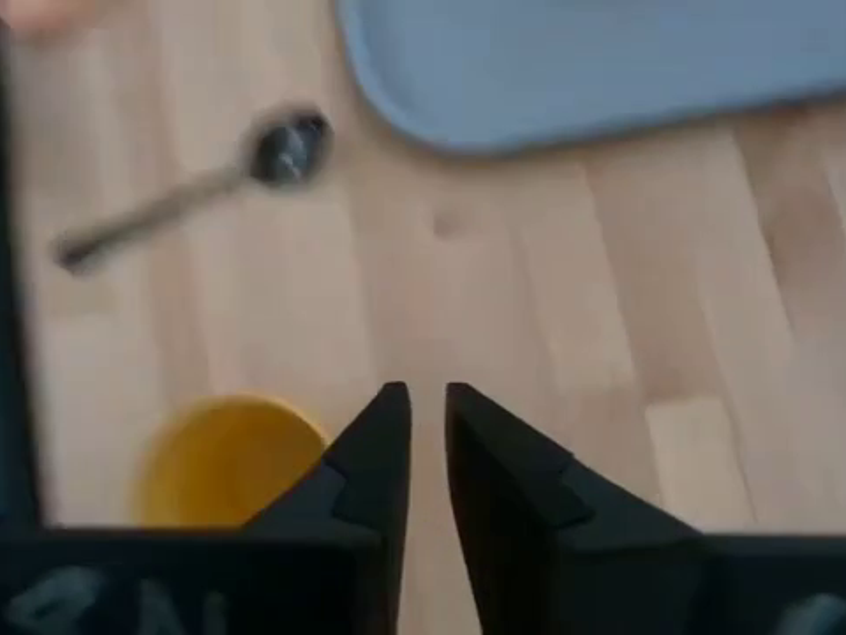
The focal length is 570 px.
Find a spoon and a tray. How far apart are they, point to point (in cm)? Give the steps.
Spoon: at (284, 152), depth ≈ 32.6 cm
Tray: at (496, 76), depth ≈ 34.0 cm
Gap across the image ≈ 13.3 cm
Depth gap = 34.0 − 32.6 = 1.4 cm
Straight-line distance = √(gap across the image² + depth gap²) = √(13.3² + 1.4²) = 13.4 cm
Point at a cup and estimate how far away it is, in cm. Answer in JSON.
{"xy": [242, 447], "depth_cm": 26.2}
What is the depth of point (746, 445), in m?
0.312
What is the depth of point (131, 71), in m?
0.341
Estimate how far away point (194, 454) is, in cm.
23.2
